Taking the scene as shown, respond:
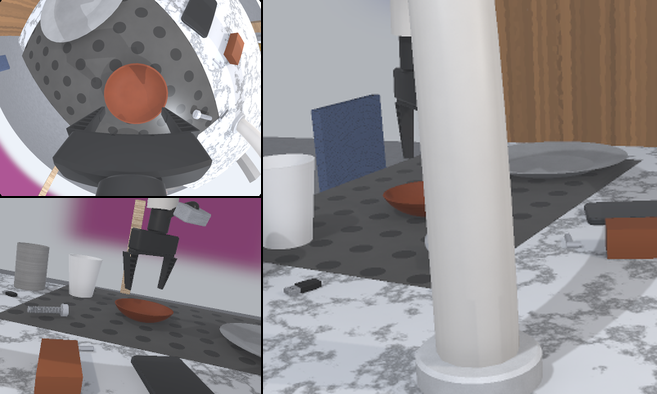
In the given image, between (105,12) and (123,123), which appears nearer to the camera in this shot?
(105,12)

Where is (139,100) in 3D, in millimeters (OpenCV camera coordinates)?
(19, 4, 212)

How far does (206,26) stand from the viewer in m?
0.14

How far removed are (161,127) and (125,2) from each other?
30.4cm

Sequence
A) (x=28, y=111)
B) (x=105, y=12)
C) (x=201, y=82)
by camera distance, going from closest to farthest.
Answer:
(x=105, y=12) < (x=201, y=82) < (x=28, y=111)

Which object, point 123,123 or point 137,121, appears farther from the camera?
point 123,123

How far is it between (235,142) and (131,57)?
0.64 metres

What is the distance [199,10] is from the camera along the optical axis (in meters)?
0.13

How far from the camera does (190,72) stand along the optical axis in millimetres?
190

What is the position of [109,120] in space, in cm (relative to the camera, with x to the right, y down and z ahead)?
(-5.1, 5.4, 23.8)

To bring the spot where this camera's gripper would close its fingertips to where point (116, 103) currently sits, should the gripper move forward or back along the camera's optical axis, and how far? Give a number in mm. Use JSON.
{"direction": "forward", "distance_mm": 52}

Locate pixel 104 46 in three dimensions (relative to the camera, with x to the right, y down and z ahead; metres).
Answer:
(-0.052, -0.104, 0.179)

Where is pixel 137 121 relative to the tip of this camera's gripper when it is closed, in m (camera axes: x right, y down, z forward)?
(0.010, 0.029, 0.051)

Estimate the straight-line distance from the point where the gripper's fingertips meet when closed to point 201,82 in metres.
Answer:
0.18

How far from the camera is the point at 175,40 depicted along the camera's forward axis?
0.17 metres

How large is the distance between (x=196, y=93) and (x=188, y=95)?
0.02 meters

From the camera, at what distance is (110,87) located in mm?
192

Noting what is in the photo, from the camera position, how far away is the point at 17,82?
111.3 cm

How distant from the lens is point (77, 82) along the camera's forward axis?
0.21 metres

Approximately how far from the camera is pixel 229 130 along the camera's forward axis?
0.25 m

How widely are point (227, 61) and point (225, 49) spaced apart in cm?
3.2

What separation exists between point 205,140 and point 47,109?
1.95 metres

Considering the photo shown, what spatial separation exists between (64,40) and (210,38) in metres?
0.33

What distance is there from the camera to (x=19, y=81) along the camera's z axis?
3.640ft

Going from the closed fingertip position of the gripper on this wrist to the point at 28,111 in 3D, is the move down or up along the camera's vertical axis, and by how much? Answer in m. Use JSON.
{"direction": "down", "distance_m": 0.262}

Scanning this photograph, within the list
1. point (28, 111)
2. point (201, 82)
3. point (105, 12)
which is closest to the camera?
point (105, 12)
